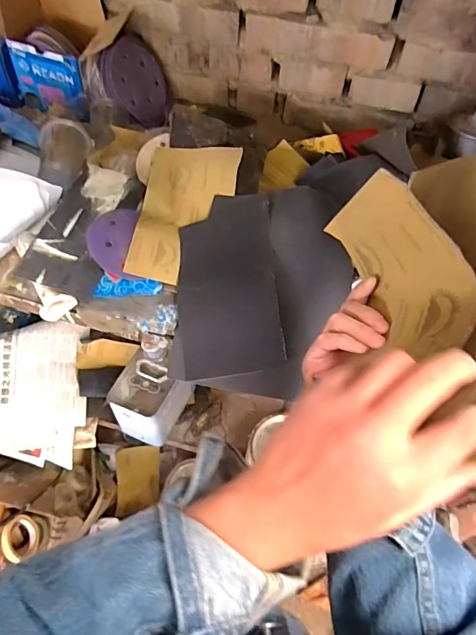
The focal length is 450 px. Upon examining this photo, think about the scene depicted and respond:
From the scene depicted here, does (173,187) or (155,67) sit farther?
(155,67)

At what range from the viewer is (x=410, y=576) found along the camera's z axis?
0.350 m

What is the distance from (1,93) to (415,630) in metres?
0.974

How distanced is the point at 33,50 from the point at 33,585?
79.3 centimetres

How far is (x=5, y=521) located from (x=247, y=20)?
1.123 meters

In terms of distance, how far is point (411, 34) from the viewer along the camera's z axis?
700 millimetres

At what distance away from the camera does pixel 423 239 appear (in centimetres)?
32.5

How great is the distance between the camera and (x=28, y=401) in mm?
966

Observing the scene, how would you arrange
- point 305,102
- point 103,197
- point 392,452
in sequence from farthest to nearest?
point 305,102 → point 103,197 → point 392,452

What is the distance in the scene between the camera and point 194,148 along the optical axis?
701 millimetres

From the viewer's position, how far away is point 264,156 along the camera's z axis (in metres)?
0.714

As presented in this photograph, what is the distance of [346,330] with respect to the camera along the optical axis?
38.8 cm

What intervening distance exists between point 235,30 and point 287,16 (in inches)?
3.53

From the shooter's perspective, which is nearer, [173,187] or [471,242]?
[471,242]

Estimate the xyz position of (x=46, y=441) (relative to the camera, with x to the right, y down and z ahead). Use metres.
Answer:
(-0.423, 0.274, 1.001)

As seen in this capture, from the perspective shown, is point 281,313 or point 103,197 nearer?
point 281,313

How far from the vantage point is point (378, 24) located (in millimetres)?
705

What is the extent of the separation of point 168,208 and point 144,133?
0.654 ft

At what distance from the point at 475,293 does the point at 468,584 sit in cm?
24.1

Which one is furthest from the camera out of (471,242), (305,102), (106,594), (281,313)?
(305,102)

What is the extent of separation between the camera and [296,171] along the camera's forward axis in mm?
714

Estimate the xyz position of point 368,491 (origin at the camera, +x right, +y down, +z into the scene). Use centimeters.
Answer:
(6.5, 8.6, 22.6)

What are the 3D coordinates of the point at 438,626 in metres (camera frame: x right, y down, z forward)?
(0.150, 0.231, 0.339)
